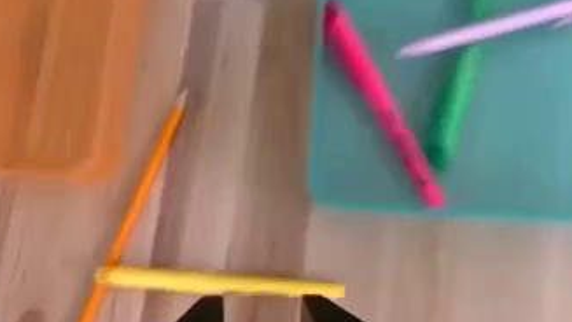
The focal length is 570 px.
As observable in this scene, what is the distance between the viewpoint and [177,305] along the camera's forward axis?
0.316 meters

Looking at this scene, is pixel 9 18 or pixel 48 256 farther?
pixel 9 18

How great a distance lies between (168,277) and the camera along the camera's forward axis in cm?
31.0

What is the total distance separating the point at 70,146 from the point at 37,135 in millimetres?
22

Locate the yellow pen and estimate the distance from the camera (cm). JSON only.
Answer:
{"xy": [219, 282], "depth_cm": 31.3}

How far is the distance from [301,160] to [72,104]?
14.3cm

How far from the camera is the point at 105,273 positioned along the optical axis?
30.6 cm

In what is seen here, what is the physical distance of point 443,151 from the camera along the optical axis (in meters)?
0.337

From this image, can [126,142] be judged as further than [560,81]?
No

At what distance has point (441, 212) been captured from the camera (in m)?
0.335

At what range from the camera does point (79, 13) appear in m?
0.350

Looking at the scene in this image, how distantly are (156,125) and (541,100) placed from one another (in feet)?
0.747

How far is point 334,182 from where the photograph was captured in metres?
0.338

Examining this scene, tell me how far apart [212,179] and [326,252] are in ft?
0.258

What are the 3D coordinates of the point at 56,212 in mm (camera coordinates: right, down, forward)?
(-136, 30, 322)

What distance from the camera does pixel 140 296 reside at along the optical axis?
0.315 m

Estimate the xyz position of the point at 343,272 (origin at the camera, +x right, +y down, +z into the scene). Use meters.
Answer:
(0.032, 0.064, 0.327)

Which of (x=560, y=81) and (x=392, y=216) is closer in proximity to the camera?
(x=392, y=216)
